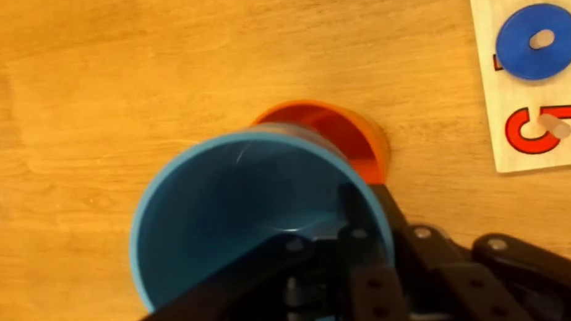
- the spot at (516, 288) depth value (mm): 111
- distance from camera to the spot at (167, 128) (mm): 342
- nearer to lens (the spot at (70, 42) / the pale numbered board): pale numbered board
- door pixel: Not in the image
